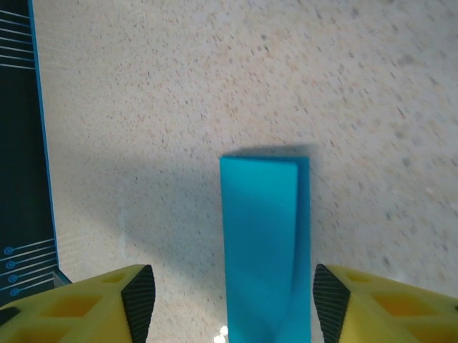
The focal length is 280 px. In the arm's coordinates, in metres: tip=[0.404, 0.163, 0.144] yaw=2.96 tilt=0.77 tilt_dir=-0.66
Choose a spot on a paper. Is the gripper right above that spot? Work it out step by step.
Paper: at (261, 236)
Spot straight below the gripper: (360, 203)
Error right in the image ~ -0.078 m
Error up in the image ~ -0.039 m
Image right, in the arm's axes = (cos(yaw), sin(yaw)) = (cos(2.96), sin(2.96)) = (-0.984, 0.181)
Image up, in the arm's axes = (-sin(yaw), cos(yaw)) = (-0.181, -0.984)
Move = error right * image right + error up * image up = -0.078 * (-0.984, 0.181) + (-0.039) * (-0.181, -0.984) = (0.084, 0.024) m
Target = tip + move = (0.404, 0.163) + (0.084, 0.024) = (0.488, 0.187) m
Distance to move = sqrt(0.084**2 + 0.024**2) = 0.087 m
Lined up (within 0.02 m)? 0.087 >= 0.02, so no
